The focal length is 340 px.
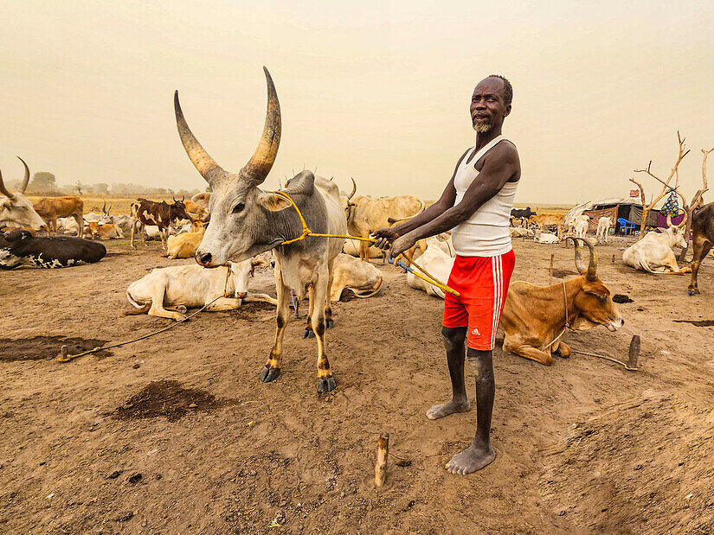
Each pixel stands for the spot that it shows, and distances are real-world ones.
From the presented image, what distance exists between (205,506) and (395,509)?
127cm

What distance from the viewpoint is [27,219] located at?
32.4 feet

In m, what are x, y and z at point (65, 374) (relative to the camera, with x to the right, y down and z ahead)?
(-3.37, 1.25, 4.27)

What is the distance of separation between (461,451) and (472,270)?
4.88 feet

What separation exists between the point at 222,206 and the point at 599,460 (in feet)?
12.4

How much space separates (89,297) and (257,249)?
6389 mm

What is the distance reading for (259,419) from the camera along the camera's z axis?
329 cm

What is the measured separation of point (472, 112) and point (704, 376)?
4.34 metres

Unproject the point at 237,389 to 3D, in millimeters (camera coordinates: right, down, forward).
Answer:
(-1281, 1341, 3842)

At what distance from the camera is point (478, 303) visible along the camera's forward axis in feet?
8.16

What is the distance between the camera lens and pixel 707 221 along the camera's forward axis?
7.16m

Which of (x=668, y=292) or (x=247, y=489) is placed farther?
(x=668, y=292)

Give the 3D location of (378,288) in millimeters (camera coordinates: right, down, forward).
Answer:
(556, 476, 7767)

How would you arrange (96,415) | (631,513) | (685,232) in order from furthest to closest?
1. (685,232)
2. (96,415)
3. (631,513)

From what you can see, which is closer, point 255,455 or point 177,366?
point 255,455

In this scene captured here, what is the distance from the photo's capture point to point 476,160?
94.5 inches

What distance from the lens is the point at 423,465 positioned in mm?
2610

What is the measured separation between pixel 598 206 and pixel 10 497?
36248 millimetres

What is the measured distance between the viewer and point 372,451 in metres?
2.80

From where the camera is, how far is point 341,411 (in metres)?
3.37

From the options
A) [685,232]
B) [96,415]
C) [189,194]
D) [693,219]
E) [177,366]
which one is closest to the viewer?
[96,415]

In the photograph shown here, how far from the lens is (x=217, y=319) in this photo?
252 inches
